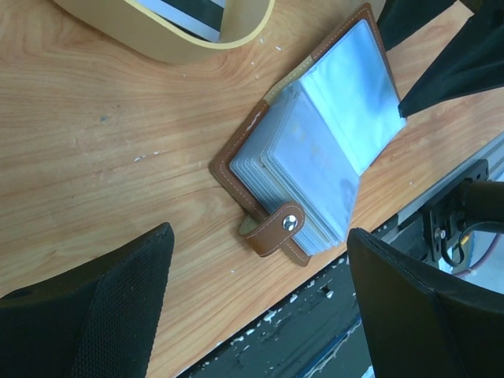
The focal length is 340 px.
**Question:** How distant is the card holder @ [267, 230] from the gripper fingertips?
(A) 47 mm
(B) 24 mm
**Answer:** A

